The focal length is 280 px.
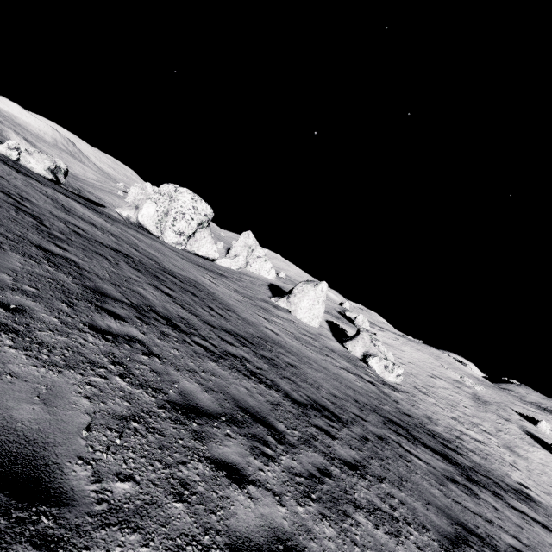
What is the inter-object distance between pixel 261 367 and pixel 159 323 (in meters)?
3.55

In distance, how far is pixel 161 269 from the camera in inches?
587

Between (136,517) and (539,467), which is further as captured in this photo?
(539,467)

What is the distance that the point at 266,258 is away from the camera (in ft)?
173

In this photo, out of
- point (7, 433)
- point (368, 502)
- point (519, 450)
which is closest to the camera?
point (7, 433)

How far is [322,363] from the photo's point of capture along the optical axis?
52.7 ft

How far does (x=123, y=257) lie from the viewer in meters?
12.1

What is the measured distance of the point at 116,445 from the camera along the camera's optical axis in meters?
2.93

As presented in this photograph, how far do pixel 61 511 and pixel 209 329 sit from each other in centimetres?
743

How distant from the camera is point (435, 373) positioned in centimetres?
3694

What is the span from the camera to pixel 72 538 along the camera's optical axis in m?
1.98

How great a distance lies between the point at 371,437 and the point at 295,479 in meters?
5.75

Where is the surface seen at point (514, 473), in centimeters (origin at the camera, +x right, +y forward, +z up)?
(1639, 1897, -1354)

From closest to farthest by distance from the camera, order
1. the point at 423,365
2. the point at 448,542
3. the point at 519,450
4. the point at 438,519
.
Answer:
the point at 448,542, the point at 438,519, the point at 519,450, the point at 423,365

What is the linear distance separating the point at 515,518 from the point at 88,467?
14374 mm

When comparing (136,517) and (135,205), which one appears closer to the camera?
(136,517)

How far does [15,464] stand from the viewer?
2.20m

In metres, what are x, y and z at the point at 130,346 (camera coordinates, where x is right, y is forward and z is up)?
(-2.68, 5.10, -1.30)

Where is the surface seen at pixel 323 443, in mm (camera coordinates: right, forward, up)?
(1070, 6285, -3820)

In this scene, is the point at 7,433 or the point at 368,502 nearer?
the point at 7,433

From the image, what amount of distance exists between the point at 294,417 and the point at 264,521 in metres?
3.61

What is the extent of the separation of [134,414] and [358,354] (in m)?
23.8

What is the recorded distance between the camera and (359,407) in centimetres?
1173
